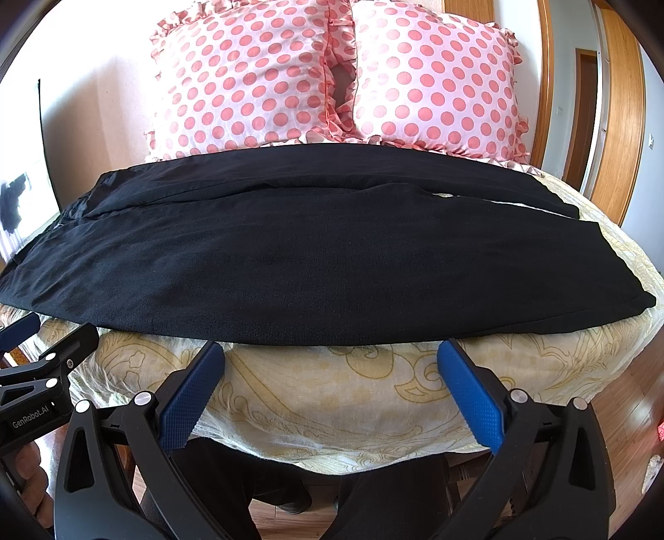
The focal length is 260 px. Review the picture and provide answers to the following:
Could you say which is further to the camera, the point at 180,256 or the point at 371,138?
the point at 371,138

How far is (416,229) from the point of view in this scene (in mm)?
185

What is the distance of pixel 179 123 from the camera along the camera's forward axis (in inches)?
16.04

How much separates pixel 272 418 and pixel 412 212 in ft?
0.598

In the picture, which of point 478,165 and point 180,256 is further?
point 478,165

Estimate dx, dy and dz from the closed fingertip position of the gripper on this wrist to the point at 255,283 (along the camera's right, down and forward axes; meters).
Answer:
(-0.045, -0.029, 0.014)

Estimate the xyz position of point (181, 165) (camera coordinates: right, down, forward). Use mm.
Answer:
(-267, -188, 371)

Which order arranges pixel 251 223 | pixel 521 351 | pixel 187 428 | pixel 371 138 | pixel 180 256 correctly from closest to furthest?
pixel 187 428, pixel 521 351, pixel 180 256, pixel 251 223, pixel 371 138

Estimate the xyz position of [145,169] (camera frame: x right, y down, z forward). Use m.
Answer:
(-0.402, -0.220, 0.415)

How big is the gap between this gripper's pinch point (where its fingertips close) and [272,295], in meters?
0.041

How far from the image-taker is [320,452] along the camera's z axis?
0.333 ft

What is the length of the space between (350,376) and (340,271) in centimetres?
6.3

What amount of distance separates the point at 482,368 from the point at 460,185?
9.44 inches

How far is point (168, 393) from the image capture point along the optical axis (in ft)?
0.214

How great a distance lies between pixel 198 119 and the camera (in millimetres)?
407

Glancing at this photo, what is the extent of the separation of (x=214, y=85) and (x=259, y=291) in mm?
500

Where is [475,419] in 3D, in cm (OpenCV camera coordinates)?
(4.9, 5.1, 6.6)

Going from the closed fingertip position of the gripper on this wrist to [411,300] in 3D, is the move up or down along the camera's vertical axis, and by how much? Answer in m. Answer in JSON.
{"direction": "up", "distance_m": 0.021}

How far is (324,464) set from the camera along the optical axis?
0.112 m

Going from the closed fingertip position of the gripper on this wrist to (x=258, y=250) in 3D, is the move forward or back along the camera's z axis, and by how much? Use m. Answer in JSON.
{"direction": "forward", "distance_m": 0.038}

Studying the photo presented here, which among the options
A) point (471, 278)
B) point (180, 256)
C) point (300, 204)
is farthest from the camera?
point (300, 204)

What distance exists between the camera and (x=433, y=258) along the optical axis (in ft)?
0.509

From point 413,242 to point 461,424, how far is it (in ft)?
0.394

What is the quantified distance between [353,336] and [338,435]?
0.047 meters

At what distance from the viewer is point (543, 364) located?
9.6 centimetres

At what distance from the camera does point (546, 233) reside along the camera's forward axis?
0.191 meters

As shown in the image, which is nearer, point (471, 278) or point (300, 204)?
point (471, 278)
